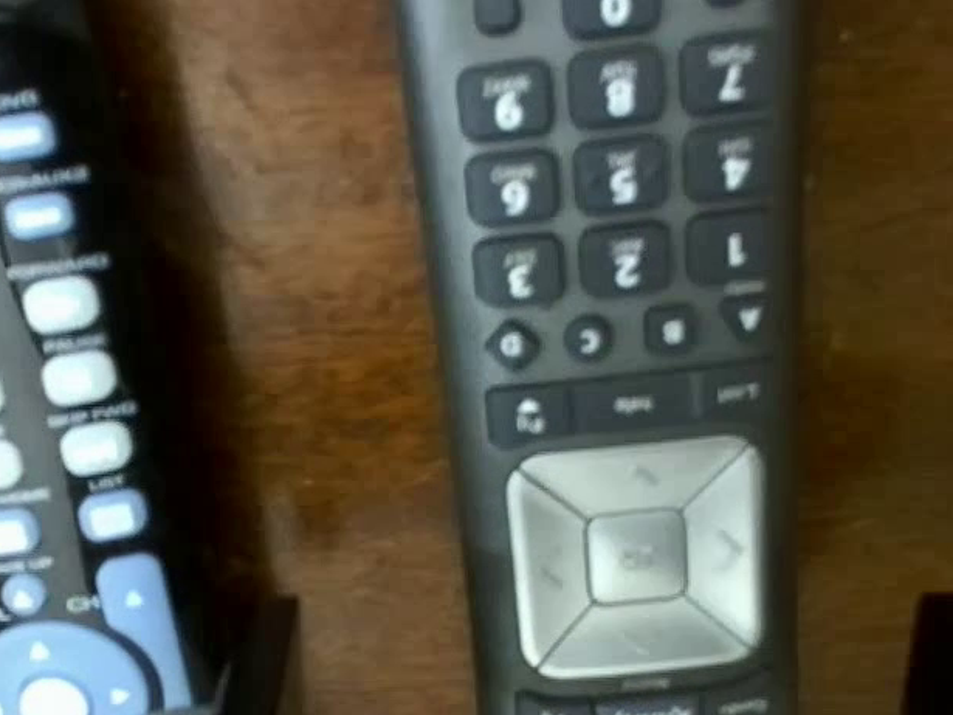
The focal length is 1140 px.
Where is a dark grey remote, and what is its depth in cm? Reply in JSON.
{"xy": [598, 33], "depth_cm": 12.9}
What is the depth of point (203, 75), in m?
0.16
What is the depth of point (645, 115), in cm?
13.2
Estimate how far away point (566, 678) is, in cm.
16.1
